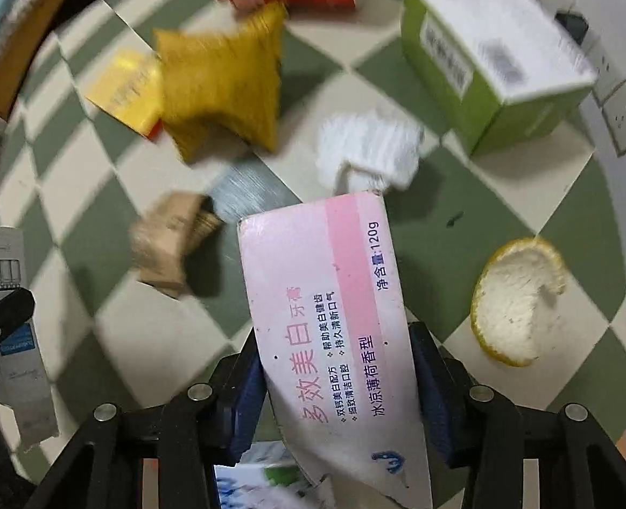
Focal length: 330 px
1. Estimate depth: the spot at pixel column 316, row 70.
About 184 mm.
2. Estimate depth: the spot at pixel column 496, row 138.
About 144 mm.
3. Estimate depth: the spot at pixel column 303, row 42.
About 189 mm.
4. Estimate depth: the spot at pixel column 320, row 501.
About 114 mm.
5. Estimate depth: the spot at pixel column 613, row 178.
About 366 mm.
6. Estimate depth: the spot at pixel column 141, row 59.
About 200 mm.
